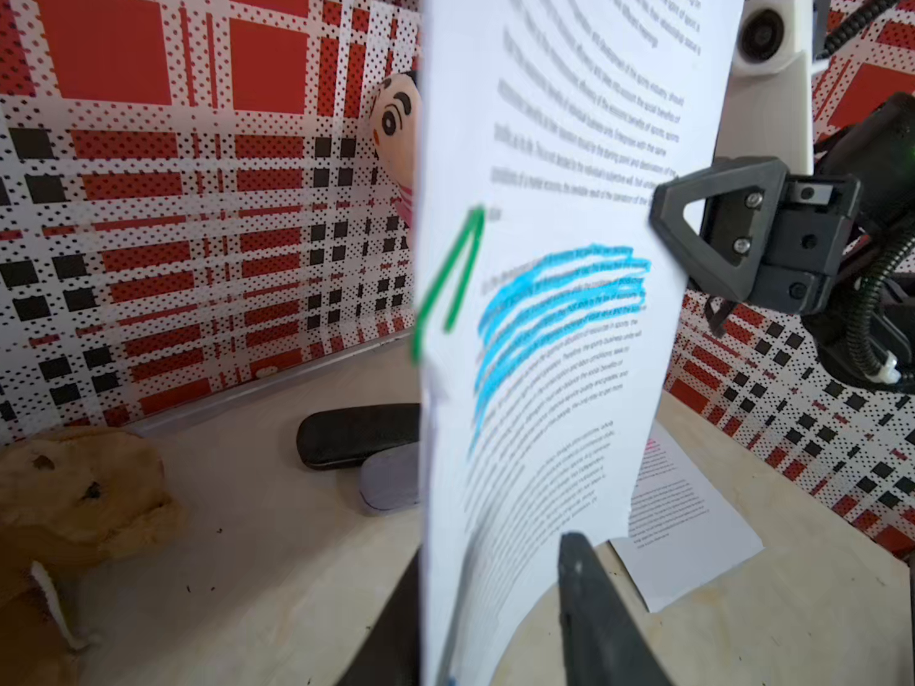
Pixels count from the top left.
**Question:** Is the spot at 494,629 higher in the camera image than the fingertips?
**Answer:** no

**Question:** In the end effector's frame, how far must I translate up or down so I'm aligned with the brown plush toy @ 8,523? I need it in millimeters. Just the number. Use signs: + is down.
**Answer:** 154

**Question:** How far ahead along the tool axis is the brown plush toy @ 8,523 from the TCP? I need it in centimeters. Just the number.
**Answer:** 13

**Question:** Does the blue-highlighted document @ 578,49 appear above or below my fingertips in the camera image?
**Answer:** above

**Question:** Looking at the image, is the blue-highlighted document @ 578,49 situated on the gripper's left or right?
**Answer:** right

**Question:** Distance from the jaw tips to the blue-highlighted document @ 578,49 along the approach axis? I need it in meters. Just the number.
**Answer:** 0.06

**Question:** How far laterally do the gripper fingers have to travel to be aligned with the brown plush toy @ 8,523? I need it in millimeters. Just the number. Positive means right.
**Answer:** -332

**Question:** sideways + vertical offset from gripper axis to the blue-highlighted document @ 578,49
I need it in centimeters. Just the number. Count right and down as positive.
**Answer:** 2, -10

